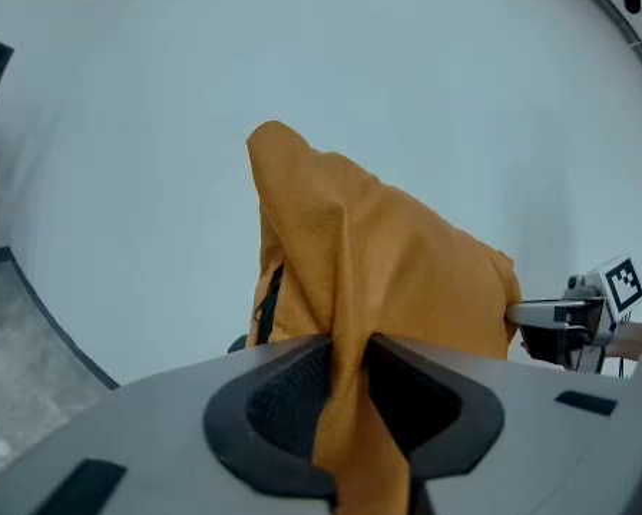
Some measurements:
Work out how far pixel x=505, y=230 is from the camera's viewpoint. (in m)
0.459 m
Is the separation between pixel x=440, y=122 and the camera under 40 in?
Yes
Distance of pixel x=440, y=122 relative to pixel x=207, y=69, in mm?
637 mm
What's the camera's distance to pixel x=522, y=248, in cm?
46.6 cm
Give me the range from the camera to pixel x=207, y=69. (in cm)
42.8 cm
